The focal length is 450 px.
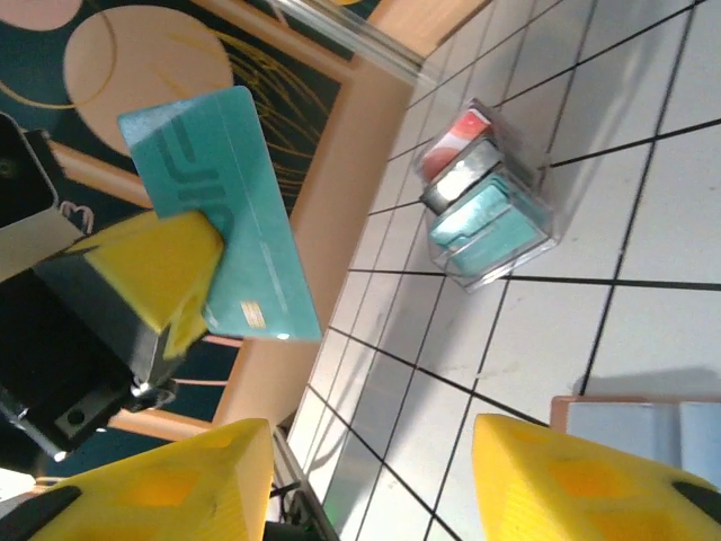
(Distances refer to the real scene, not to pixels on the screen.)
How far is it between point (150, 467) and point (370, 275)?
1.924 feet

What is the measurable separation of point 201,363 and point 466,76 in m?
0.607

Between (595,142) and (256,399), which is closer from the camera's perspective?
(595,142)

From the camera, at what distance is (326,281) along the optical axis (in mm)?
812

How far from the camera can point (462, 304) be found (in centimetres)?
41.9

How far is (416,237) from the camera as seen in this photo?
560 mm

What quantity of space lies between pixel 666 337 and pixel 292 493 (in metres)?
0.523

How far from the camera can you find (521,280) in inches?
14.10

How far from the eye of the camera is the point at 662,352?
0.773ft

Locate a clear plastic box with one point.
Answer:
[490, 197]

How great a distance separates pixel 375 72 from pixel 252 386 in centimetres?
62.5

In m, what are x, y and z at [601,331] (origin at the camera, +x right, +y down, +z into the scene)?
(0.150, 0.035, 0.275)

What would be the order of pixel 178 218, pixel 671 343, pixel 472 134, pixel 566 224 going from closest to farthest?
pixel 178 218
pixel 671 343
pixel 566 224
pixel 472 134

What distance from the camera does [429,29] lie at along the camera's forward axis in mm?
763

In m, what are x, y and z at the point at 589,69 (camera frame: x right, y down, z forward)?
(0.194, -0.174, 0.372)

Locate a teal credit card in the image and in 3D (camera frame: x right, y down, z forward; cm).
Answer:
(220, 214), at (-4.5, -1.9, 14.3)

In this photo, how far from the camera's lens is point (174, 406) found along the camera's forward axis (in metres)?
0.738

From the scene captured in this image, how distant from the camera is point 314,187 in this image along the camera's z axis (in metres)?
0.810

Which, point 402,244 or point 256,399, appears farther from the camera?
point 256,399
